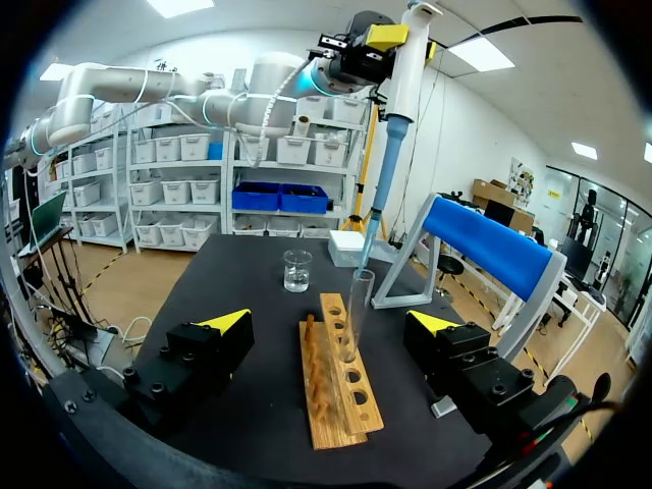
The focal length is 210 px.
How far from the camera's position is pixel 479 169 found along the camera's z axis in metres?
2.704

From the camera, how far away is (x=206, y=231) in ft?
5.828

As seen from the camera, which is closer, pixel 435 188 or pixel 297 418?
pixel 297 418

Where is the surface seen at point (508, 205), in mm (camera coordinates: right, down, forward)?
(3092, -578, 2745)

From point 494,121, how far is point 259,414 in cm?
423.6

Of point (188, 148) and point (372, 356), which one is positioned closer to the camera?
point (372, 356)

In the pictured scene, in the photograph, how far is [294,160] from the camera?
168.1 cm

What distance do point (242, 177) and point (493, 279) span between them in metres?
3.417

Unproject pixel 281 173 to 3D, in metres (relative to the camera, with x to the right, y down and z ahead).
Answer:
(-0.538, -0.715, 2.253)

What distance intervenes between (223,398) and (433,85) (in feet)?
10.671

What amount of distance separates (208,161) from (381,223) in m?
1.831

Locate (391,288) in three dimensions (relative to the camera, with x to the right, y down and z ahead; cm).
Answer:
(16.2, 13.3, 54.4)

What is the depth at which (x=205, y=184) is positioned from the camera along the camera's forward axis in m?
1.675

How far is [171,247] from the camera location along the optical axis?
1.759 meters

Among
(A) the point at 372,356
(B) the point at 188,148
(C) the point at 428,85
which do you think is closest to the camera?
(A) the point at 372,356

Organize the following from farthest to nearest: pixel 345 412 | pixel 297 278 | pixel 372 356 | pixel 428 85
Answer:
pixel 428 85 > pixel 297 278 > pixel 372 356 > pixel 345 412

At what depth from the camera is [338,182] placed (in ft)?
7.881

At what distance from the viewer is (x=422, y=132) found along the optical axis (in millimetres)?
2339

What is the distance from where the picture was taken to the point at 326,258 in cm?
66.5

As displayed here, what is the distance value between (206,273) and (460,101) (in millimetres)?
3509

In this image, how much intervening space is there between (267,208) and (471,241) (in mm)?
1717

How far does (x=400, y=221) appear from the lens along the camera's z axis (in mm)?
2743

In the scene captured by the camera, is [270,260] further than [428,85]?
No
